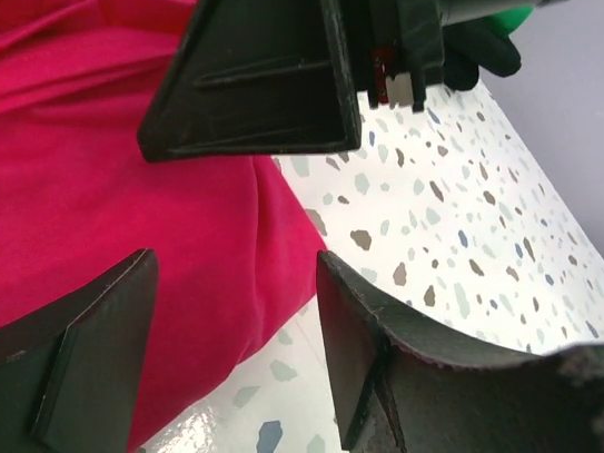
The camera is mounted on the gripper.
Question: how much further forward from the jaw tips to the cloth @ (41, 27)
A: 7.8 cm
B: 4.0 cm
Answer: A

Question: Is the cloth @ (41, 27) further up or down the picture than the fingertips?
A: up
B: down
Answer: A

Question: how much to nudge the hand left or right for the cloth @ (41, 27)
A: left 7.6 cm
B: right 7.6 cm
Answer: A

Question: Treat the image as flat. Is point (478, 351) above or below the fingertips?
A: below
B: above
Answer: A

